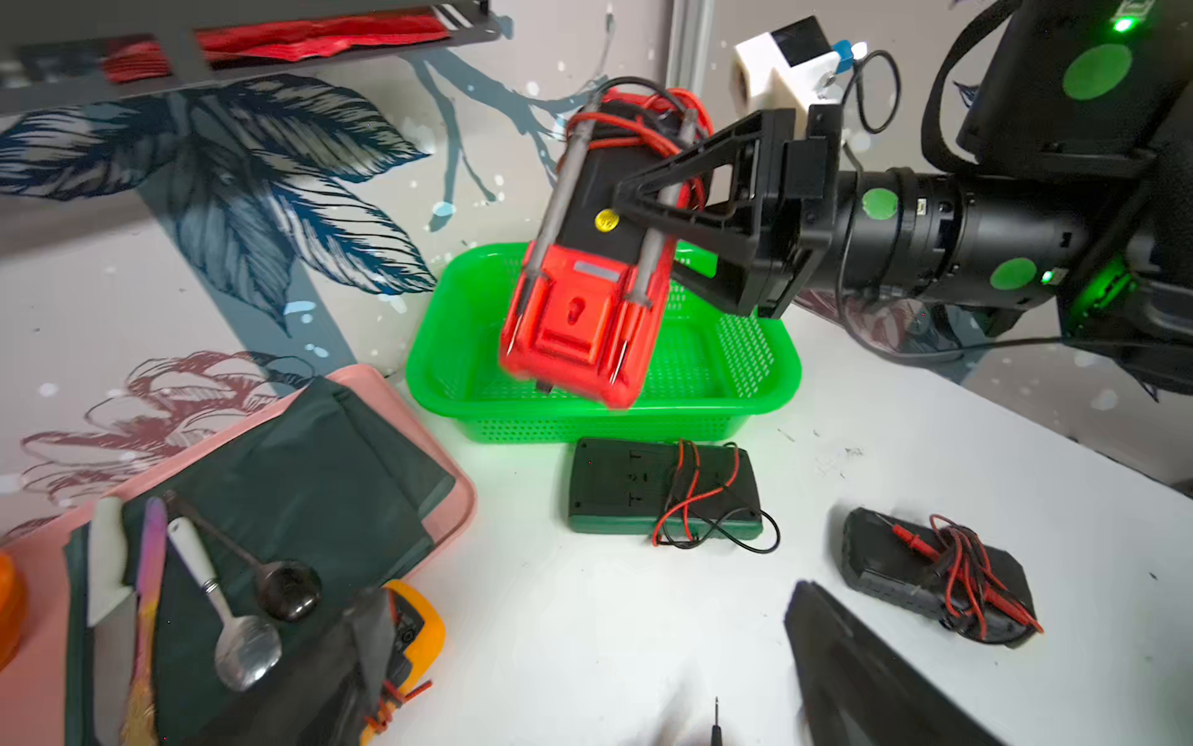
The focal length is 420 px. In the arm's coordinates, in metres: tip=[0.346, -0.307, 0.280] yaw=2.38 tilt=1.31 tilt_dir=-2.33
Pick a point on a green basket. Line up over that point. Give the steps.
Green basket: pixel (722, 374)
Spot straight below the gripper: below the picture
Gap right in the picture ≈ 0.158 m
Gap up in the picture ≈ 0.329 m
Picture right, in the arm's axes = (cos(yaw), sin(yaw)) = (cos(2.38), sin(2.38)) = (-0.724, 0.690)
Picture up, in the arm's axes = (-sin(yaw), cos(yaw)) = (-0.690, -0.724)
Move = gap right · picture right + gap up · picture up = 0.158 · (-0.724, 0.690) + 0.329 · (-0.690, -0.724) = (-0.341, -0.129) m
New position = tip + move = (0.346, -0.307) + (-0.341, -0.129) = (0.005, -0.436) m
Distance to move = √((-0.341)² + (-0.129)²) = 0.365 m
Lined up to begin with (within 0.02 m)? 0.365 ≥ 0.02, so no
